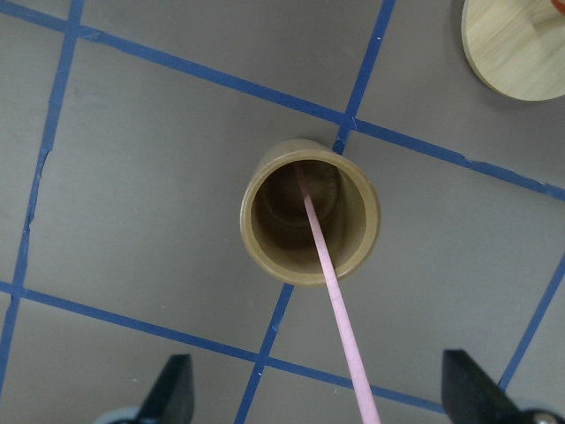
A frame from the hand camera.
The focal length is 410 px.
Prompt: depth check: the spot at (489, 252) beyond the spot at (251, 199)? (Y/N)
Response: Y

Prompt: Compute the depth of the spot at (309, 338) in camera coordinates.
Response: 0.396 metres

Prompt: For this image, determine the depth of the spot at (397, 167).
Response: 0.361 metres

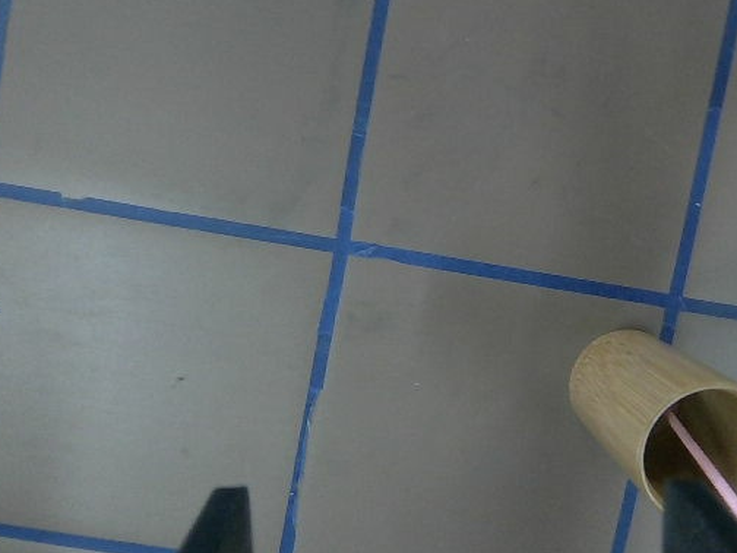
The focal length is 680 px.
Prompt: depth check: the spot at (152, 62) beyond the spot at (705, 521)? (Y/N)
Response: Y

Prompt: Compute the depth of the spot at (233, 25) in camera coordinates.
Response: 0.451 metres

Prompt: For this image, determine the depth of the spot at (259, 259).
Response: 0.471 metres

